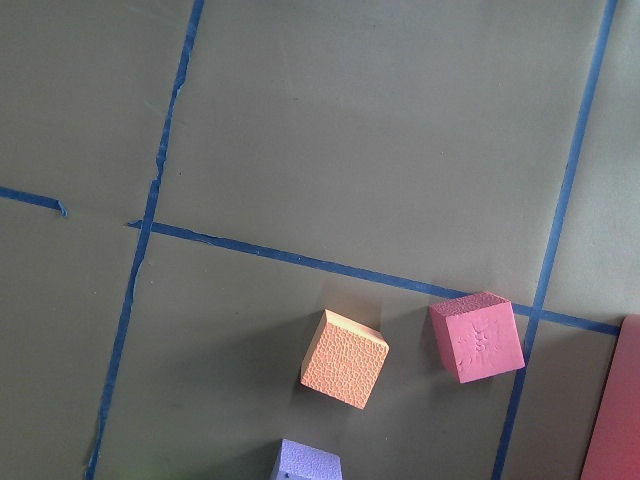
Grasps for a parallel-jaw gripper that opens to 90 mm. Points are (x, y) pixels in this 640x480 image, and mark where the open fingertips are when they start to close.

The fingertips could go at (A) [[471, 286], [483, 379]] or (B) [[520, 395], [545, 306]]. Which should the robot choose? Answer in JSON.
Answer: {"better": "A", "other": "misses"}

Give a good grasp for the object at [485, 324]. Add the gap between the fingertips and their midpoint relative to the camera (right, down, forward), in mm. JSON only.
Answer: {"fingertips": [[427, 339], [518, 328]], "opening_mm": 87, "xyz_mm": [144, 90, 438]}

